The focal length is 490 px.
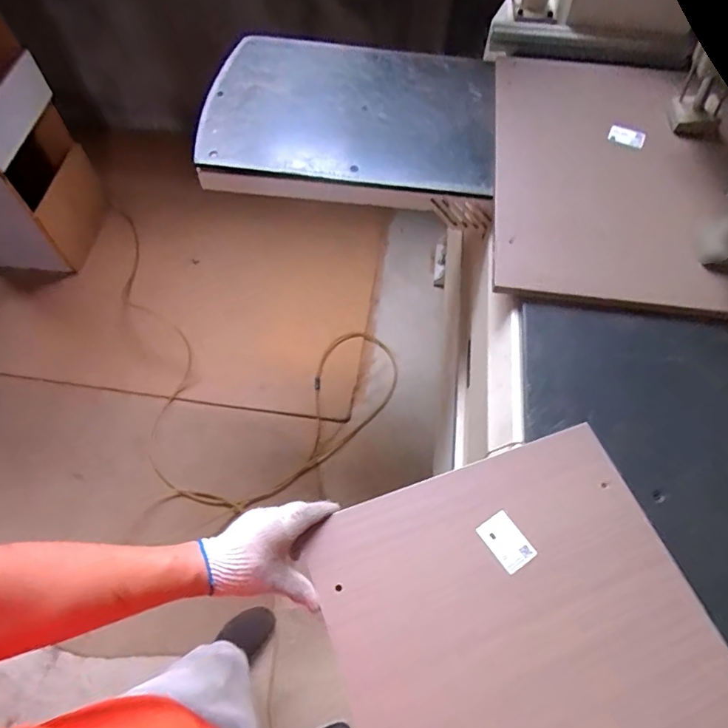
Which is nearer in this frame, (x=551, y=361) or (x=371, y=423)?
(x=551, y=361)

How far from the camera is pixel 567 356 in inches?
27.89

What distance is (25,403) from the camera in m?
1.701

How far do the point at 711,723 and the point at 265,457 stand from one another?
1.206m

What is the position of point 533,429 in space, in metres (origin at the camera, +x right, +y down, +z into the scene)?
(0.227, 0.089, 0.652)

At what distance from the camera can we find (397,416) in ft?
4.880

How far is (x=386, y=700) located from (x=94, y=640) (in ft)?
3.559

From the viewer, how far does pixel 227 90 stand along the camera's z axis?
94.7cm

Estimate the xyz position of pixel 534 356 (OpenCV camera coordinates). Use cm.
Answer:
(24.4, -0.8, 70.5)

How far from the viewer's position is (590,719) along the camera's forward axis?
462 mm

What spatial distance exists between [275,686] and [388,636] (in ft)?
2.901

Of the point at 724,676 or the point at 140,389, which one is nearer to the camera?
the point at 724,676

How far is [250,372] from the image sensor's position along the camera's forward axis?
5.445 feet

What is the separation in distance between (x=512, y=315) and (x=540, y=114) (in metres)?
0.458

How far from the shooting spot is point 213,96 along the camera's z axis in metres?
0.958

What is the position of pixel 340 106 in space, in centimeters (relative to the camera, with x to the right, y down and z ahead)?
(-4.8, -50.0, 98.9)

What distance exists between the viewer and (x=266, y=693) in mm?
1153

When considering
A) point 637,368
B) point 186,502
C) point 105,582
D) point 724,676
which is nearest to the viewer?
point 105,582

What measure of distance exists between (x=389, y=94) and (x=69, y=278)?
1.399 meters

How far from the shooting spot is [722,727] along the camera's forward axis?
0.466 metres

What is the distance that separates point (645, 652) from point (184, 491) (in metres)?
1.259

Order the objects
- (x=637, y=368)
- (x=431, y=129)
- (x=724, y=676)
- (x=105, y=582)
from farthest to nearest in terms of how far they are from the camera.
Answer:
(x=431, y=129) → (x=637, y=368) → (x=724, y=676) → (x=105, y=582)

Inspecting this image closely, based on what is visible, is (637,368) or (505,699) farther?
(637,368)
